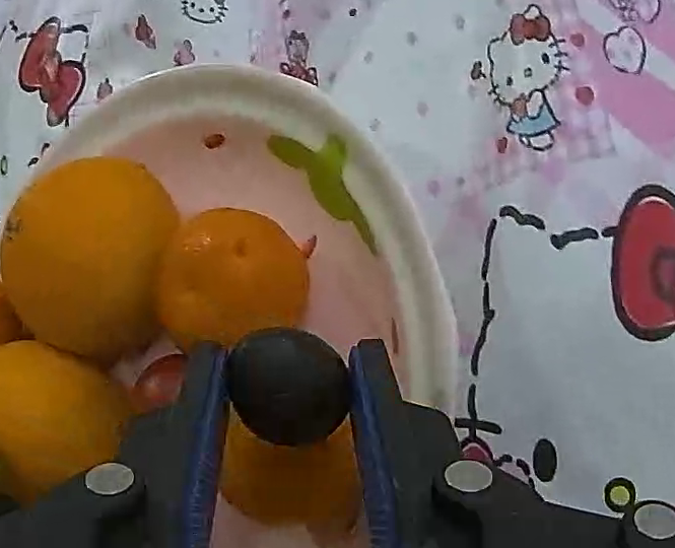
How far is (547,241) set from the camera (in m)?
0.134

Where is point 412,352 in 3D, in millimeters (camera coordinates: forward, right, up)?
(141, 17, -18)

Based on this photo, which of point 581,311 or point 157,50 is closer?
point 581,311

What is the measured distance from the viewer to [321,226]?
173mm

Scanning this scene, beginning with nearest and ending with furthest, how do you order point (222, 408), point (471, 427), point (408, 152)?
point (222, 408), point (471, 427), point (408, 152)

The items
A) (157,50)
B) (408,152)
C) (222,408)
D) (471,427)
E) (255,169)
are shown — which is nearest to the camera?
(222,408)

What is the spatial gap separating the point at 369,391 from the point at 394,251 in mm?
50

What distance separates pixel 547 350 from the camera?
132 millimetres

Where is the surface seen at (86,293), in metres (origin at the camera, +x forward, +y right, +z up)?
(0.169, -0.071, -0.007)

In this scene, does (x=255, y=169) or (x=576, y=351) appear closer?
(x=576, y=351)

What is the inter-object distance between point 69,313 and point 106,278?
0.016 meters

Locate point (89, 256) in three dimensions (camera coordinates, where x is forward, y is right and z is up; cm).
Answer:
(16.8, -7.0, 0.4)

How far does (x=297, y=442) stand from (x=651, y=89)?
0.110m

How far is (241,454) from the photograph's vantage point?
143 mm

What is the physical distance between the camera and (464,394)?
0.141 m

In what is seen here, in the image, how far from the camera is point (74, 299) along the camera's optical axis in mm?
169

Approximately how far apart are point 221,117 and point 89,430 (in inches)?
4.12

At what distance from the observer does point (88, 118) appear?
20.5 centimetres

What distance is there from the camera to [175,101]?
19.2 centimetres

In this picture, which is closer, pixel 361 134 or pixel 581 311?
pixel 581 311

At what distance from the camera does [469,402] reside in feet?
0.462

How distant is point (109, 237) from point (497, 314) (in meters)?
0.108

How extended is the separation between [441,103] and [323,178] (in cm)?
3.8
